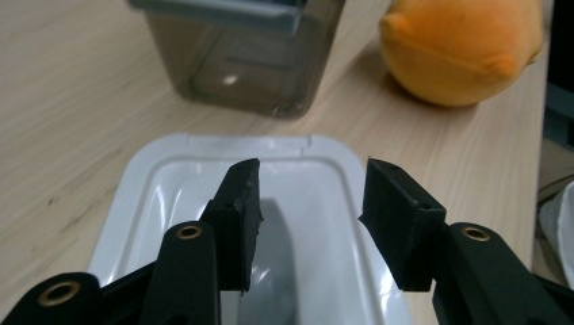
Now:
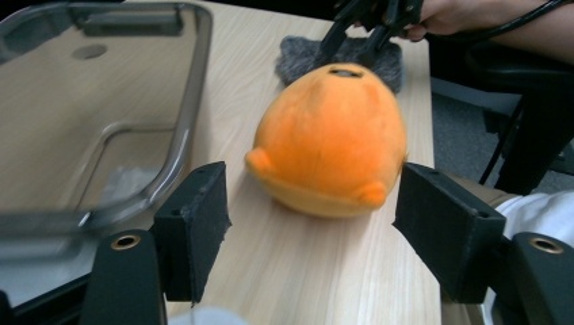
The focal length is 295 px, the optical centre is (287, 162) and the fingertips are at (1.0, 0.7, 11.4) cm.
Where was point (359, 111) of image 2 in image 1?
out of view
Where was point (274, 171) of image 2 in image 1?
[409, 31]
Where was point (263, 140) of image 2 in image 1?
[402, 6]
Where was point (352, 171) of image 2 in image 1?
[491, 38]
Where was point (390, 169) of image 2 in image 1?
[524, 51]
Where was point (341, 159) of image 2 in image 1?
[484, 23]
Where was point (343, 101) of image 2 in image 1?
out of view
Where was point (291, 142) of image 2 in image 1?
[434, 5]
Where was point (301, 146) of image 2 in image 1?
[445, 8]
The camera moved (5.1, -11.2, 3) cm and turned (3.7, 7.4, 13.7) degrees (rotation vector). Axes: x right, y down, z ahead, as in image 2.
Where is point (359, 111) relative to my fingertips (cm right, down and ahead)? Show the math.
Match in image 1: out of view, so can't triangulate
Depth ≈ 21.6 cm
Right of the camera = (x − centre x) × depth / focal length = (359 − 287) × 21.6 / 295 = 5.3 cm
Down from the camera = (y − centre y) × depth / focal length = (111 − 162) × 21.6 / 295 = -3.7 cm
From the fingertips = (right, down, depth) − fingertips = (5.3, -3.7, 21.6) − (1.0, 0.7, 11.4) = (4.3, -4.4, 10.2) cm
Would the fingertips close on that exact spot? no
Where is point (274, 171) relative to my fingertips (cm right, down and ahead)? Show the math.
Match in image 1: (409, 31)
Lens distortion: small
Without the rotation = (409, 31) rotated by (-3.7, -7.4, -13.7) degrees = (335, 38)
Disparity in y = 38 − 171 = -133 px
Pixels from centre = 38 − 162 = -124 px
Depth = (focal length × move down − pixels from centre × move ahead) / disparity = (295 × (-11.2) − (-124) × 3) / (-133) = (-3304 − (-372)) / (-133) = -2932 / (-133) = 22.0 cm
Right of the camera = (x − centre x) × depth / focal length = (274 − 287) × 22.0 / 295 = -1.0 cm
Down from the camera = (y − centre y) × depth / focal length = (171 − 162) × 22.0 / 295 = 0.7 cm
From the fingertips = (right, down, depth) − fingertips = (-1.0, 0.7, 22.0) − (1.0, 0.7, 11.4) = (-2.0, 0.0, 10.6) cm
Would the fingertips close on that exact spot? no
